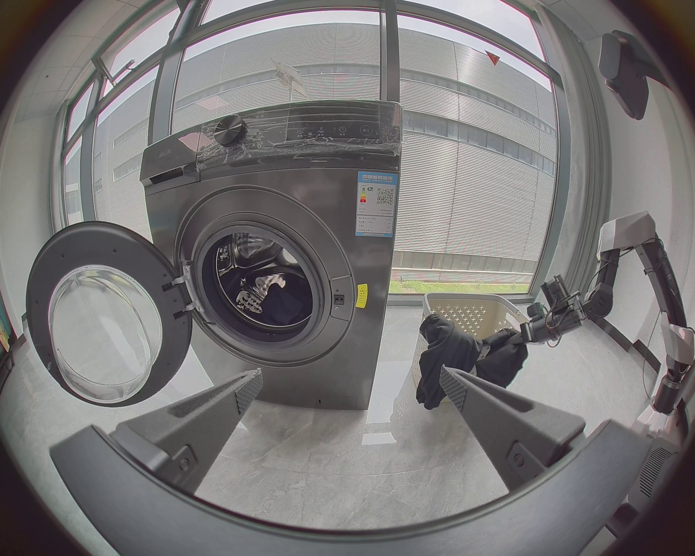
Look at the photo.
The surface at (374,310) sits 393 millimetres from the camera.
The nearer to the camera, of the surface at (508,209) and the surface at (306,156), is the surface at (306,156).
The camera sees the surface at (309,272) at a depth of 365 millimetres.
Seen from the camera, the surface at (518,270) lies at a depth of 1227 millimetres.
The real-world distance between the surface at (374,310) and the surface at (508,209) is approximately 1378 millimetres.
